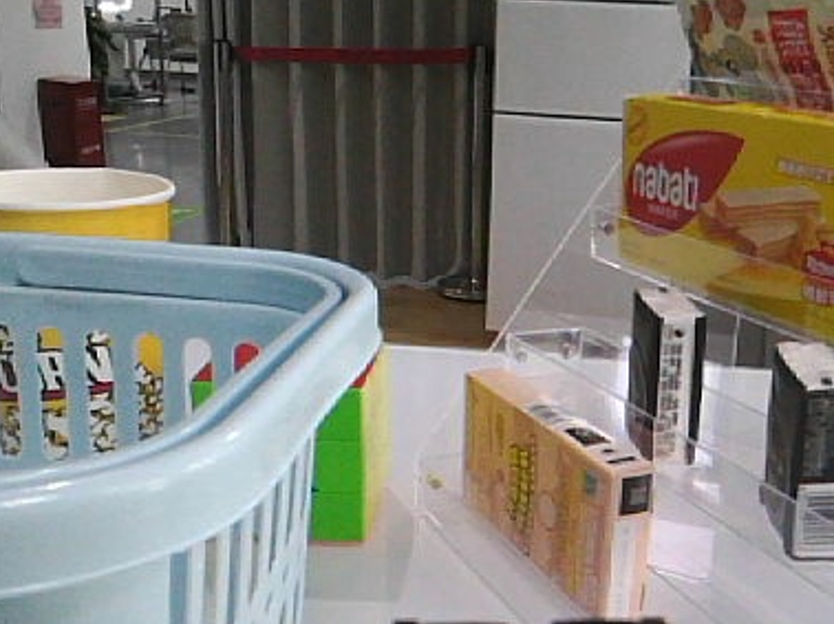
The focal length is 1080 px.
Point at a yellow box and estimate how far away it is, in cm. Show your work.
Position in the image: (808, 219)
Edges: (770, 317), (795, 113)
Apparent size = sqrt((795 - 770)^2 + (317 - 113)^2) = 206 px
True size ≈ 9.1 cm
Depth = focal length * true size / apparent size = 1080 * 9.1 / 206 = 47.7 cm
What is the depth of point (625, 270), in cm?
60.4
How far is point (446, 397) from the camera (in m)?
0.81
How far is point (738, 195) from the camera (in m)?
0.51
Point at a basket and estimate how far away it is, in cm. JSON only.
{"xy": [58, 539], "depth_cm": 20.5}
